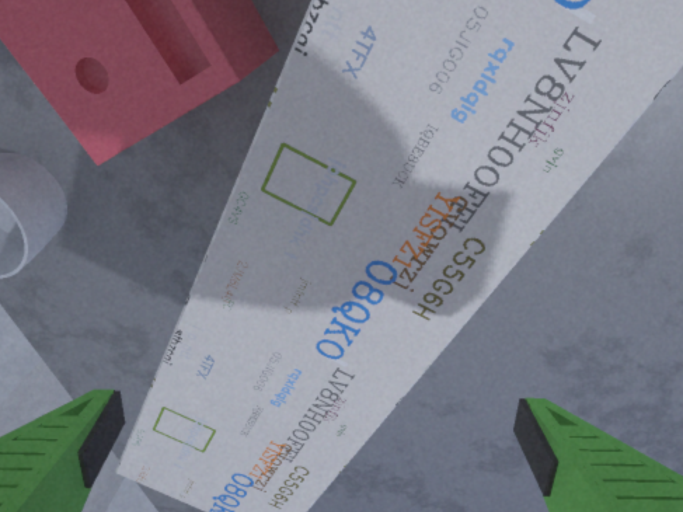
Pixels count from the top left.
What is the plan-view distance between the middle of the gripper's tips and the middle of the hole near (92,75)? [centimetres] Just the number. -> 12.7
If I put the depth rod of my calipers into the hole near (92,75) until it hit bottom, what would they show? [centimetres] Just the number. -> 0.6
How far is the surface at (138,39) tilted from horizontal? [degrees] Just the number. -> 0
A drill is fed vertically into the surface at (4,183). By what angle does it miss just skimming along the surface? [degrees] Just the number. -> 4
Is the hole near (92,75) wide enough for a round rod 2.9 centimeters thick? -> No
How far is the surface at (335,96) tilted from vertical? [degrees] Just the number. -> 90
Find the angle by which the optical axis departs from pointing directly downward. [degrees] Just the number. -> 32
